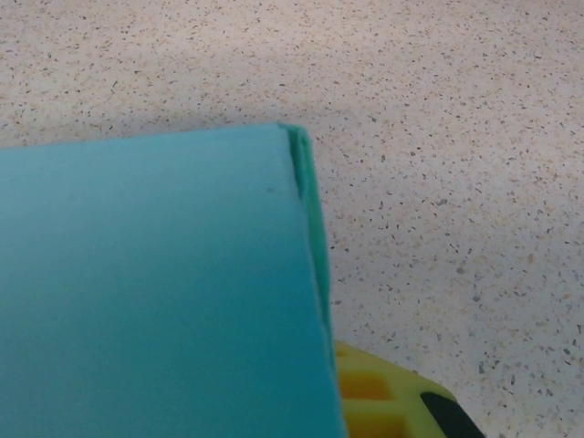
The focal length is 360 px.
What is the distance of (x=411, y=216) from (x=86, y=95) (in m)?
0.244

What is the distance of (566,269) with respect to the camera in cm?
20.6

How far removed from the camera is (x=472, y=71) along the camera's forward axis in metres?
0.267

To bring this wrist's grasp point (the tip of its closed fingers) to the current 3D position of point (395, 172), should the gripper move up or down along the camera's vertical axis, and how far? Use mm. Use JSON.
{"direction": "up", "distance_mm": 67}

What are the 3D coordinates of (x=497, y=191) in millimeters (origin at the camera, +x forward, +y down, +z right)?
(226, -20, 130)

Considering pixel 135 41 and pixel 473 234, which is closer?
pixel 473 234

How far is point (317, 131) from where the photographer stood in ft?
0.802

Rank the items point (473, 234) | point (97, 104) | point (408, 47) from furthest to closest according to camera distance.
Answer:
point (408, 47) > point (97, 104) > point (473, 234)

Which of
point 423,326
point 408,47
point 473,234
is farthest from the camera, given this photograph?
point 408,47

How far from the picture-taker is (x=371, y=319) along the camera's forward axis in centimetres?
19.5

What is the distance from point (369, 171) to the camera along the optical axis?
0.232 metres

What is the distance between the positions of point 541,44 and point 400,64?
117mm

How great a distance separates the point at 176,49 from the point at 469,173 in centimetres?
23.4

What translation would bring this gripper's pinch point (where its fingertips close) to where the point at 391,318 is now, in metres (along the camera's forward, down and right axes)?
(0.102, 0.018, 0.052)

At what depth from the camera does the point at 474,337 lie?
191 mm

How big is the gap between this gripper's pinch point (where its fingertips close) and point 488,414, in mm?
141

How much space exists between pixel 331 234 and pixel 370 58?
0.149 metres

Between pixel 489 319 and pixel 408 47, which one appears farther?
pixel 408 47

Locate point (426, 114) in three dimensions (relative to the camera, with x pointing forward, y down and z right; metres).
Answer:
(0.251, -0.076, 0.094)

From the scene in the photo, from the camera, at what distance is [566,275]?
0.670 ft

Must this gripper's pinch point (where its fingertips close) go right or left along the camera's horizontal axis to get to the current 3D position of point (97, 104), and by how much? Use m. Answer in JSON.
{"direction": "left", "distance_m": 0.142}

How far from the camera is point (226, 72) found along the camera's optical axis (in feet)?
0.874

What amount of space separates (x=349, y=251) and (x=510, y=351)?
0.326 ft

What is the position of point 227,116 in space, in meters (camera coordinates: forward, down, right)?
(0.250, -0.074, -0.046)

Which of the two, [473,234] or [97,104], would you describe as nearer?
[473,234]

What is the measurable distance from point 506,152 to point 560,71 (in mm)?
94

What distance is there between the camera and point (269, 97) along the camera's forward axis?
0.257 m
